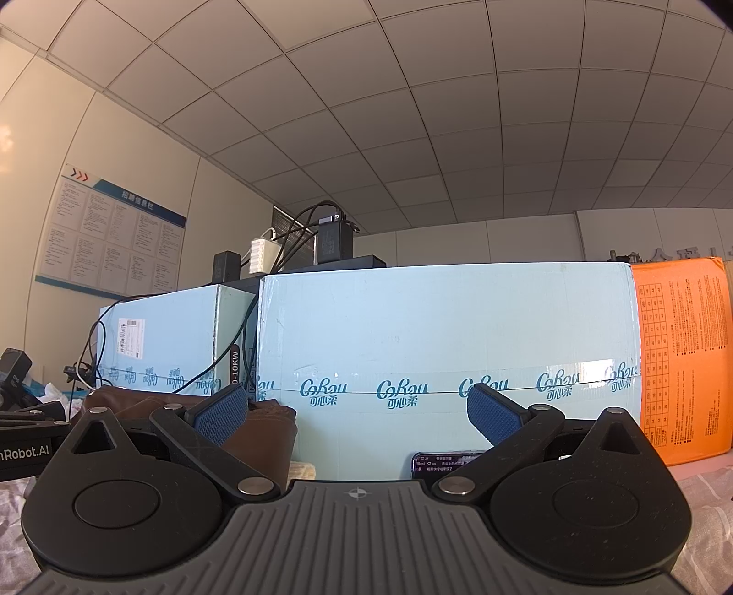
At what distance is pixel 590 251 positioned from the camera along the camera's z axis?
3.281 m

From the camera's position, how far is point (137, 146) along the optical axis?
1972 mm

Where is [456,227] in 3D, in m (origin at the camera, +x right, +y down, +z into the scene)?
(1.272, -0.980, 4.096)

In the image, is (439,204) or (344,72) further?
(439,204)

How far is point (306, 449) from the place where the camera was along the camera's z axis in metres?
0.361

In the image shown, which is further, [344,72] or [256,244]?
[344,72]

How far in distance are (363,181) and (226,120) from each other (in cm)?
148.6

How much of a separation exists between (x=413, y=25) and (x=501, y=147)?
4.761ft

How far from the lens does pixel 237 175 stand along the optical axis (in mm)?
3030

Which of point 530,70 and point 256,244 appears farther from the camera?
point 530,70

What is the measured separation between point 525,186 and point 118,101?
12.401 feet

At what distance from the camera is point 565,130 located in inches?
83.16

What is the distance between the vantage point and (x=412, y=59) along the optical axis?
5.477ft

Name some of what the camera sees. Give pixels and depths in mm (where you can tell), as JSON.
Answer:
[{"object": "phone", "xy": [440, 464], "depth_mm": 319}, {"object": "orange box", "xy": [681, 362]}]

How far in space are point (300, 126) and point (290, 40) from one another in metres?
0.850

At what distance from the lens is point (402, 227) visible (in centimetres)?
429.8

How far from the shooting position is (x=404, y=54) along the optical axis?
64.47 inches

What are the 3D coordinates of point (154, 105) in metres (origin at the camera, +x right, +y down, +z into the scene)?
(-1.471, -1.467, 1.872)
